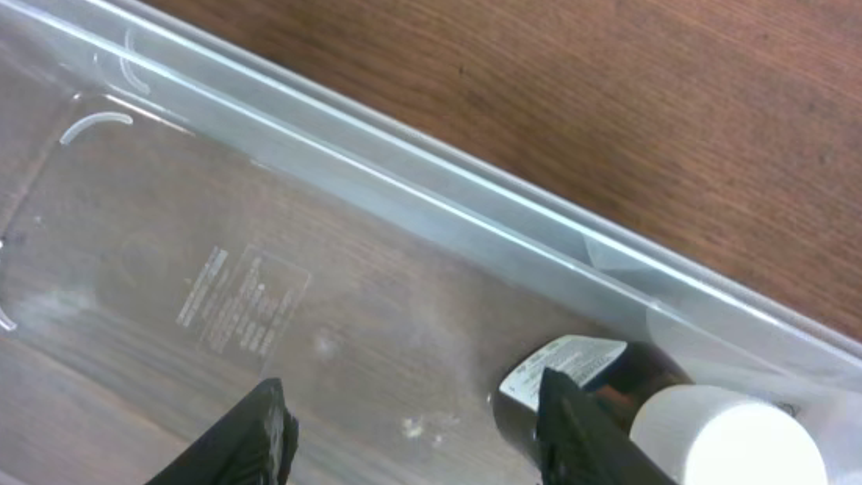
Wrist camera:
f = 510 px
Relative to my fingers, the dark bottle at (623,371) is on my right.
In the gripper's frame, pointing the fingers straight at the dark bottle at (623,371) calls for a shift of 0.064 metres to the right and 0.025 metres down.
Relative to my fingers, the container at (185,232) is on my left.
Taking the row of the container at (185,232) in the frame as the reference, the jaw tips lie below it.
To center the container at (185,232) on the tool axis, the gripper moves 0.088 metres to the left and 0.023 metres down.
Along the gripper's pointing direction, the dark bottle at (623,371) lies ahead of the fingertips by 0.039 metres.
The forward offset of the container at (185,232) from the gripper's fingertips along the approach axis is 0.122 metres.
